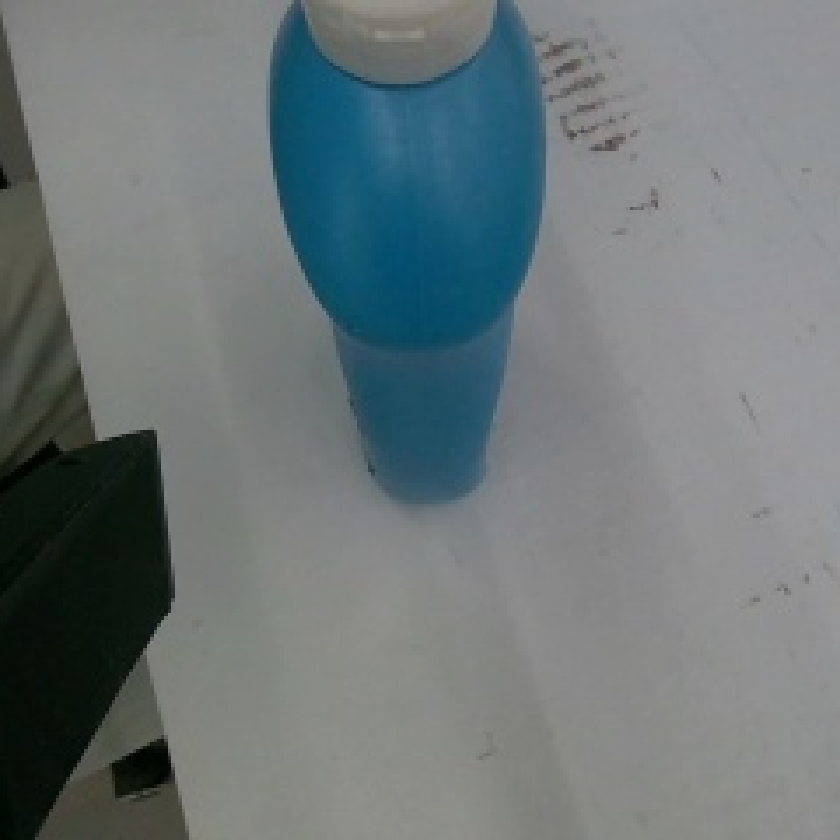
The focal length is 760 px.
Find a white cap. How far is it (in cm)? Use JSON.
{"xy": [397, 43], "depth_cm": 11.8}
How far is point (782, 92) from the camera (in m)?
0.34
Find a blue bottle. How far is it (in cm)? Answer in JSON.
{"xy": [407, 96], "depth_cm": 12.6}
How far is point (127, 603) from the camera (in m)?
0.08
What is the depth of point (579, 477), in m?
0.28
